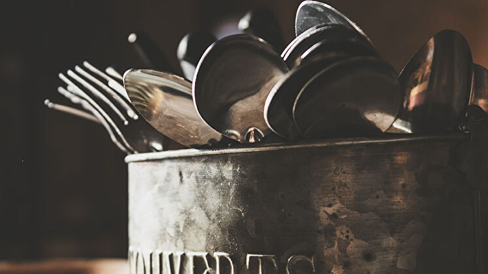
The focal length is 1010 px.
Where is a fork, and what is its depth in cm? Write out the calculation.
Location: (112, 108)
Edge pixels: (73, 69), (160, 149)
Size in pixels = sqrt((160 - 73)^2 + (149 - 69)^2) = 118 px
Actual size ≈ 6.8 cm
Depth = focal length * actual size / size in pixels = 1010 * 6.8 / 118 = 58.2 cm
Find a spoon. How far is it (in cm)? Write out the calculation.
Location: (237, 86)
Edge pixels: (231, 138), (244, 35)
Size in pixels = sqrt((244 - 231)^2 + (138 - 35)^2) = 104 px
Actual size ≈ 5.1 cm
Depth = focal length * actual size / size in pixels = 1010 * 5.1 / 104 = 49.5 cm
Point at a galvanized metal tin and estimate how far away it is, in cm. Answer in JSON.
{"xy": [326, 268], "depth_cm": 48.0}
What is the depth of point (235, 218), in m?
0.502
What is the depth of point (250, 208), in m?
0.497
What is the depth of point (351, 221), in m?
0.481
